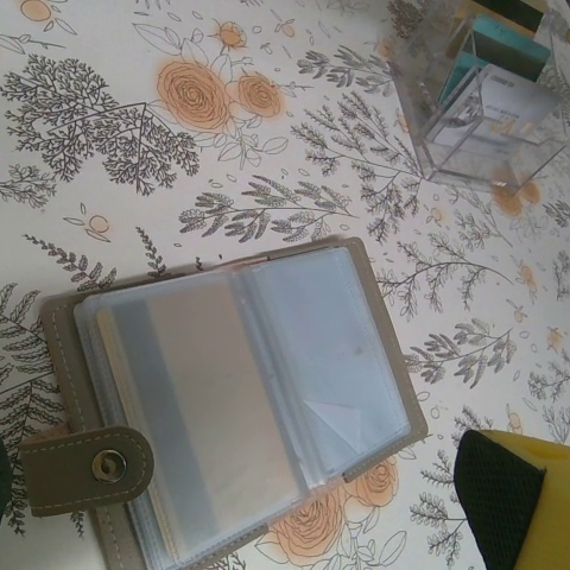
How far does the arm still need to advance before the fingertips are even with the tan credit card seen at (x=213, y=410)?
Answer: 62 mm
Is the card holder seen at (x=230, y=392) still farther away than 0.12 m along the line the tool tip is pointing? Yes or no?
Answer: no
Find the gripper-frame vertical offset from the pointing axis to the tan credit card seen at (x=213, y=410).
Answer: 42 mm down
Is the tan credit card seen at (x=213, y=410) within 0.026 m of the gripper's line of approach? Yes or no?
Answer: no
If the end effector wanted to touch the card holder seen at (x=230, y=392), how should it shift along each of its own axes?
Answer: 1 mm right, then 40 mm down, then 70 mm forward
